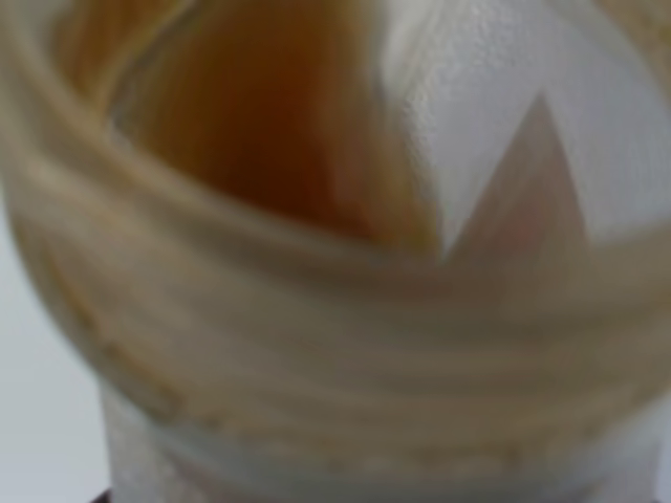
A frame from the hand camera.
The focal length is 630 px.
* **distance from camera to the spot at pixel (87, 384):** 30.0 cm
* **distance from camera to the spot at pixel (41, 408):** 28.2 cm
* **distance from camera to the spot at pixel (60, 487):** 31.7 cm
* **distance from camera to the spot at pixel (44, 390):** 28.0 cm
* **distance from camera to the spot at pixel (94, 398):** 30.8 cm
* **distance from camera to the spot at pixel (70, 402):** 29.6 cm
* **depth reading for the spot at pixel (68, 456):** 31.2 cm
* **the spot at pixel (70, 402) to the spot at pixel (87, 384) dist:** 1.1 cm
